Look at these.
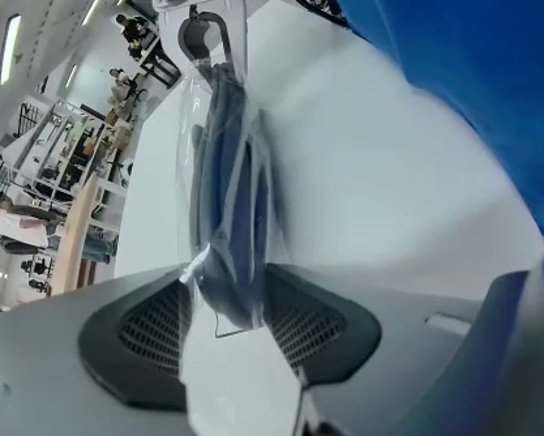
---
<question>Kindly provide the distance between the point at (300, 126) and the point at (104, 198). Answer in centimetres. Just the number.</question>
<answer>430.5</answer>
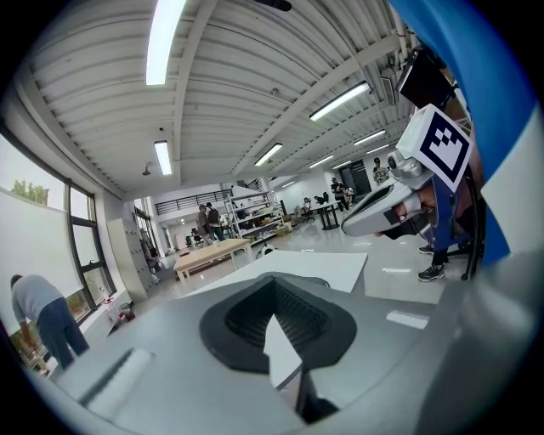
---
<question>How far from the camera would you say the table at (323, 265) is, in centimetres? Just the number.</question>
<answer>48.7</answer>
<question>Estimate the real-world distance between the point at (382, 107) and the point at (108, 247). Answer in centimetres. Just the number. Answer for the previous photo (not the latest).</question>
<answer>287.8</answer>
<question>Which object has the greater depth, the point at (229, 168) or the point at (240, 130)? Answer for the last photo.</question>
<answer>point at (229, 168)</answer>
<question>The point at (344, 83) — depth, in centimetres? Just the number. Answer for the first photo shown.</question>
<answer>18.8</answer>
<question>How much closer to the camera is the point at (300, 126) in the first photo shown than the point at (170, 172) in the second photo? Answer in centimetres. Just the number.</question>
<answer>215.5</answer>
